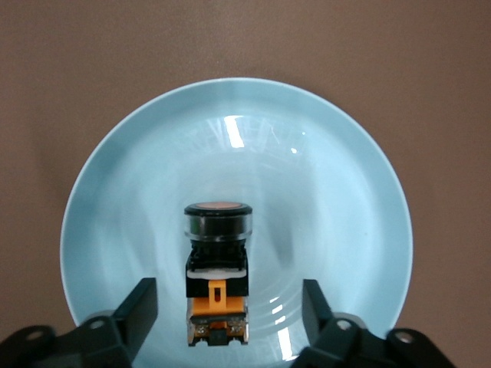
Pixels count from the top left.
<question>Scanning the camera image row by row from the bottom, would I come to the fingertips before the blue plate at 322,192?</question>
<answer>Yes</answer>
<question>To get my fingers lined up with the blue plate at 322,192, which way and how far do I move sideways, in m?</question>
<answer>Right: 0.054 m</answer>
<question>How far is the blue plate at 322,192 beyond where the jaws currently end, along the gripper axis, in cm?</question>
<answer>1.5 cm</answer>
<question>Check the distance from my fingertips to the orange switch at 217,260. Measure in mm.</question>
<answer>39 mm</answer>
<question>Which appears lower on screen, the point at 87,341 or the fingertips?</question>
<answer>The point at 87,341</answer>
